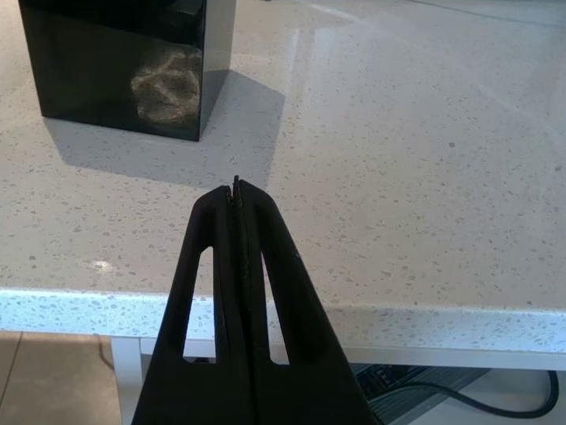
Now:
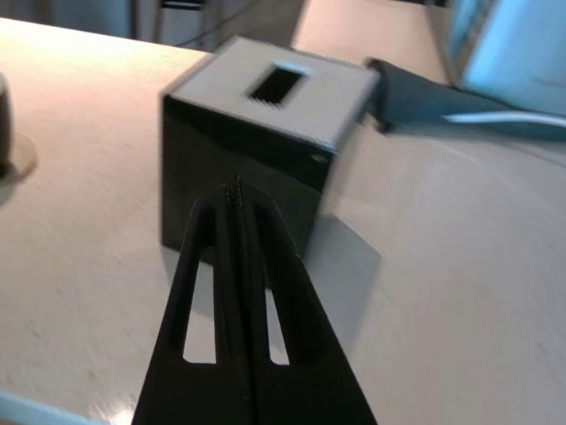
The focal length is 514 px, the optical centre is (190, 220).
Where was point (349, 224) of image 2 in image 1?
[243, 73]
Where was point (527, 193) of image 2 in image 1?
[410, 28]
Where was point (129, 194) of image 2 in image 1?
[0, 79]
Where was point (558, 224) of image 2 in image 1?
[443, 48]
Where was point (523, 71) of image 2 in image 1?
out of view
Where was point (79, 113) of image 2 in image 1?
out of view
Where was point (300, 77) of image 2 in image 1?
out of view
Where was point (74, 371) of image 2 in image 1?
out of view
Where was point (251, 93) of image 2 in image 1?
out of view
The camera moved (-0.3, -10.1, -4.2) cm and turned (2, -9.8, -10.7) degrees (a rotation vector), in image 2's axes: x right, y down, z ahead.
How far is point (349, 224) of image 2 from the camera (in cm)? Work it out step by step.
Same point in image 1: (243, 73)
Lens distortion: small
Without the rotation = (243, 73) rotated by (-2, 9.8, 10.7) degrees = (359, 108)
Shift in y = 108 - 224 = -116 px
Pixels from centre = 108 - 220 = -112 px
Depth = (focal length · move down - pixels from centre · move ahead) / shift = (514 · (-10.1) - (-112) · (-4.2)) / (-116) = (-5191.4 - 470.4) / (-116) = -5661.8 / (-116) = 48.8 cm
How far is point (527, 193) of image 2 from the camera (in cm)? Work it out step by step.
Same point in image 1: (410, 28)
Lens distortion: small
Without the rotation = (410, 28) rotated by (-2, 9.8, 10.7) degrees = (554, 86)
Shift in y = 86 - 193 = -107 px
Pixels from centre = 86 - 220 = -134 px
Depth = (focal length · move down - pixels from centre · move ahead) / shift = (514 · (-10.1) - (-134) · (-4.2)) / (-107) = (-5191.4 - 562.8) / (-107) = -5754.2 / (-107) = 53.8 cm
